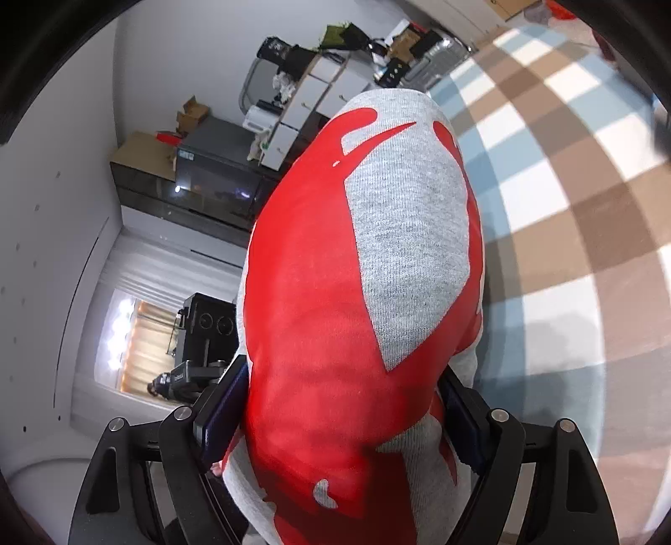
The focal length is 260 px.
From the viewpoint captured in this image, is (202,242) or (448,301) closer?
(448,301)

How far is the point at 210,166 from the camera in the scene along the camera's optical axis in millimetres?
1627

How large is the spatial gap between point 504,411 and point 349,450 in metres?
0.05

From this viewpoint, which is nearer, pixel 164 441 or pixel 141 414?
pixel 164 441

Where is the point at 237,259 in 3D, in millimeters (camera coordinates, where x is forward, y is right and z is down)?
(2942, -1277, -362)

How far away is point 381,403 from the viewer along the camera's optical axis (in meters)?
0.07

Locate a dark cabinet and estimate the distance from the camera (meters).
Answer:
(210,185), 1.851 meters

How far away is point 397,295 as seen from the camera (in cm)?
7.3

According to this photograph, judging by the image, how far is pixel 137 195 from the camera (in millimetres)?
1922

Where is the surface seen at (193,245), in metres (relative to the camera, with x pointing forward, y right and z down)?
(2.665, -1.761, -0.517)

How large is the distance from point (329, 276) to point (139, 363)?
4341mm

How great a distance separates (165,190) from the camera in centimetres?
191.2

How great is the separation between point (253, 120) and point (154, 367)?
3693 millimetres

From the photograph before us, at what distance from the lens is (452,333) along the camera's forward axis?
0.08 metres

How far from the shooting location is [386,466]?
6.7 cm

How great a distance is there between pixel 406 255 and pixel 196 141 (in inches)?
81.98

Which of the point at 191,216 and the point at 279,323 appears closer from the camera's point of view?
the point at 279,323

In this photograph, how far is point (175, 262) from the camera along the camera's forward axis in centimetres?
271.0
